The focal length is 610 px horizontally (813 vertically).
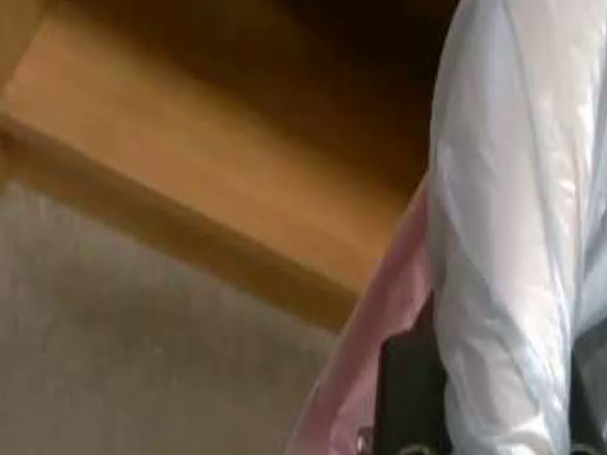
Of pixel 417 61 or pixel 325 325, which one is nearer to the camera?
pixel 325 325

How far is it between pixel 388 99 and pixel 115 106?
0.749 ft

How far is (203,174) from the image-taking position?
1.462ft

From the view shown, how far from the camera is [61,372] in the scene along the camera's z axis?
1.385ft

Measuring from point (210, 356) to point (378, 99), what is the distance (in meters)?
0.22

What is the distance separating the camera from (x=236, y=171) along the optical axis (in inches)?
17.96

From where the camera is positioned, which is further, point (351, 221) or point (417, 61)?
point (417, 61)

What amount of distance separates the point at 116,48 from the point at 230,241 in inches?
5.17

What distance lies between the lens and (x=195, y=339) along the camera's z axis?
0.46 m

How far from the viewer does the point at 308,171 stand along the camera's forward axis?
48.0cm

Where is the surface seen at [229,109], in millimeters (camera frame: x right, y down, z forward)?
(-53, -66, 480)

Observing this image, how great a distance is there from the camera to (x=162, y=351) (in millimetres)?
449

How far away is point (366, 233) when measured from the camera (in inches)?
18.64

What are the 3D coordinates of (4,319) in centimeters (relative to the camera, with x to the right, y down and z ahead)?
(-19.1, 4.6, 42.6)

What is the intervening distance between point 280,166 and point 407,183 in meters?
0.11

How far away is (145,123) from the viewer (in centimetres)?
44.7

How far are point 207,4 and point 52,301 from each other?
21.0 centimetres

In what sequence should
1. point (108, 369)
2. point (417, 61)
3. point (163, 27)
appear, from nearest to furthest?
point (108, 369), point (163, 27), point (417, 61)

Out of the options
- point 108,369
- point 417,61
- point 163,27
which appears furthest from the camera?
point 417,61

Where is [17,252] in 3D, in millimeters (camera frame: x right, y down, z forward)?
(-191, 15, 449)

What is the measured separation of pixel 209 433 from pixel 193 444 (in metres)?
0.01

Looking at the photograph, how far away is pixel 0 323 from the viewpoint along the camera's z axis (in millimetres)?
425

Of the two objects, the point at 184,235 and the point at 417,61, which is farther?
the point at 417,61
